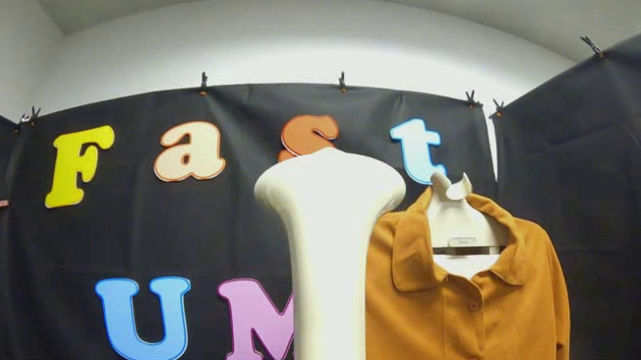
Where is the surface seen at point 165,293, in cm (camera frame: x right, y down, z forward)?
(-46.4, 35.6, 81.4)

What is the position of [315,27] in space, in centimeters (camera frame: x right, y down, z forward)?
(-3.2, -85.7, 138.6)

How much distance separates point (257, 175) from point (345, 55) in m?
0.751

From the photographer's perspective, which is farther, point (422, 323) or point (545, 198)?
point (545, 198)

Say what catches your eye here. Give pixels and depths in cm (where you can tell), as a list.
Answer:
- white hanger (458, 226)
- steamer (330, 321): 11.3 cm
- brown shirt (473, 330): 36.8 cm

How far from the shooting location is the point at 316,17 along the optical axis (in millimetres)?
1428

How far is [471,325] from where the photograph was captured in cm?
37.2

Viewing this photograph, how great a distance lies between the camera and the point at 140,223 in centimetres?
87.7

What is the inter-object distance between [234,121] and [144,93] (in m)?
0.396

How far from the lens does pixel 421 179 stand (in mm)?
1111

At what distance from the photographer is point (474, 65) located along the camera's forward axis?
1.472 m

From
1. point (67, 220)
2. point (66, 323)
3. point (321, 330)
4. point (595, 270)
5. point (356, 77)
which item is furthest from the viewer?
point (356, 77)

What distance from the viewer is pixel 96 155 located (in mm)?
937

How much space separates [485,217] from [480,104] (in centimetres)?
109.0

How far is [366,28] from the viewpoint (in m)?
1.440

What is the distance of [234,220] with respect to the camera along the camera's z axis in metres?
0.941

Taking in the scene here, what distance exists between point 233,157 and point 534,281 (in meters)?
0.903
